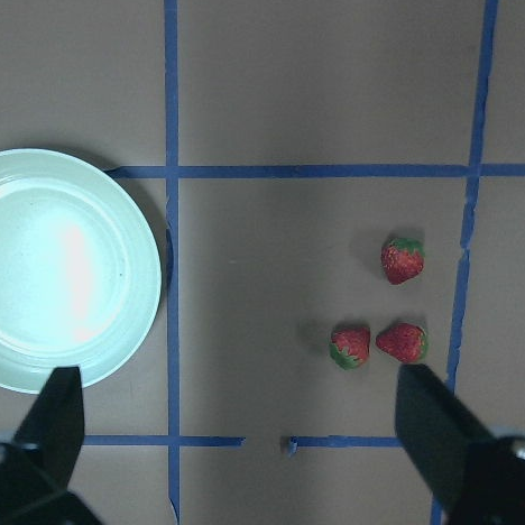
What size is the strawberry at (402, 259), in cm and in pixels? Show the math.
Real span ≈ 3.4 cm
Edge pixels: (402, 238), (402, 282)
Span in pixels = 282 - 238 = 44 px
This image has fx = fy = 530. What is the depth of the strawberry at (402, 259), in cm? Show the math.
Depth = focal length * real span / span in pixels = 530 * 3.4 / 44 = 41.0 cm
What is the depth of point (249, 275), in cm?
43.2
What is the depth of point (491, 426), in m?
0.457
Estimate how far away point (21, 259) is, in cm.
42.7
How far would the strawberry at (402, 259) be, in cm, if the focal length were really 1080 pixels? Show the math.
Depth = focal length * real span / span in pixels = 1080 * 3.4 / 44 = 83.5 cm
